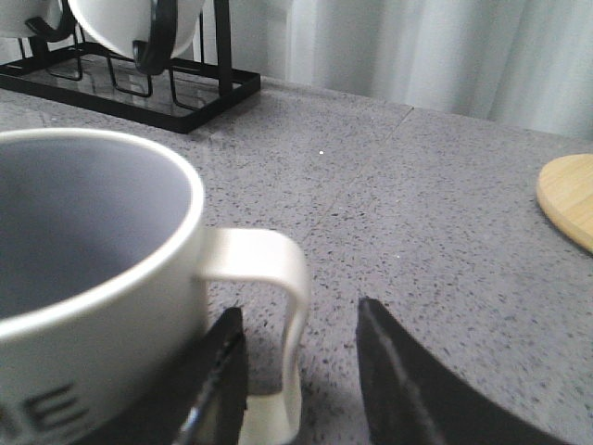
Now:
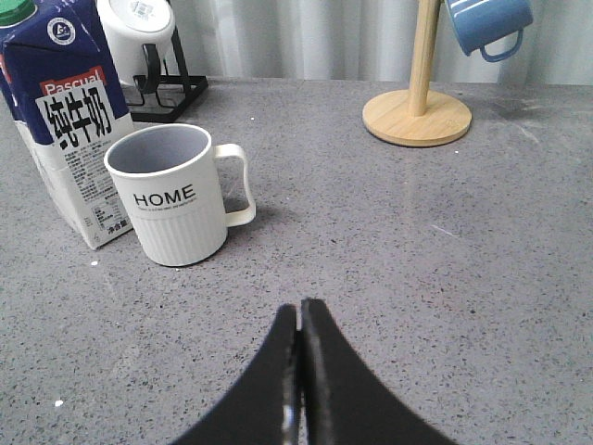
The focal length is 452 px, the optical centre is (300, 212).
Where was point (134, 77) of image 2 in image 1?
[134, 43]
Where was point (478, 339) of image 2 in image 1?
out of view
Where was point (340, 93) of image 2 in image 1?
[476, 138]
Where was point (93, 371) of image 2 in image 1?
out of view
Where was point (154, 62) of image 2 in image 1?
[166, 18]
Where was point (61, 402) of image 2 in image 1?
out of view
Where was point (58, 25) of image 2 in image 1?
out of view
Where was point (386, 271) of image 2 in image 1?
out of view
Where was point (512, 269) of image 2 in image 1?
out of view
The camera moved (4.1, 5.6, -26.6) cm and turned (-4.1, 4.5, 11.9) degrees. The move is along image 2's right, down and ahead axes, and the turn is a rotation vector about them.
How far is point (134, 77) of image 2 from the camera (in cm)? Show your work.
In image 1: (134, 43)
Lens distortion: small
Corrected for the turn = (134, 43) rotated by (4.1, -4.5, -11.9) degrees = (50, 43)
Disparity in x = 50 - 134 = -84 px
Pixels from centre = 50 - 300 = -250 px
Depth = (focal length × move right - pixels from centre × move ahead) / disparity = (452 × 4.1 - (-250) × (-26.6)) / (-84) = (1853.2 - 6650) / (-84) = -4796.8 / (-84) = 57.1 cm
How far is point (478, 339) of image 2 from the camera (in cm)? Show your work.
In image 1: out of view, so can't triangulate
Depth ≈ 30.6 cm
